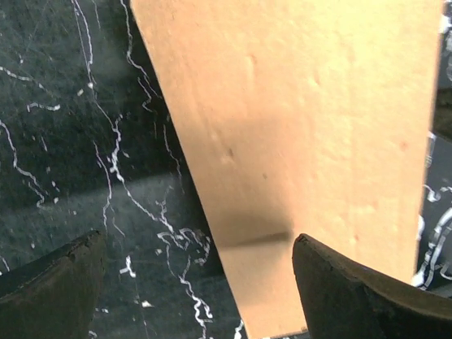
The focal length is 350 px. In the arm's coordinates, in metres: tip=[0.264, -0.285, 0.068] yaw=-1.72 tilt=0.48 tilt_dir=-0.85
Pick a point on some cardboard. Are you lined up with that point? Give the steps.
Cardboard: pixel (297, 79)
Going straight down, the gripper lands at: (169, 188)
Gap right in the picture ≈ 0.030 m
Gap up in the picture ≈ 0.066 m
Picture right, in the arm's axes = (cos(yaw), sin(yaw)) = (cos(-1.72), sin(-1.72)) = (-0.149, -0.989)
Picture up, in the arm's axes = (-sin(yaw), cos(yaw)) = (0.989, -0.149)
Move = gap right × picture right + gap up × picture up = 0.030 × (-0.149, -0.989) + 0.066 × (0.989, -0.149) = (0.061, -0.040) m
New position = tip + move = (0.264, -0.285) + (0.061, -0.040) = (0.325, -0.325) m
Distance to move = √(0.061² + (-0.040)²) = 0.073 m
Lined up (within 0.02 m)? 0.073 ≥ 0.02, so no
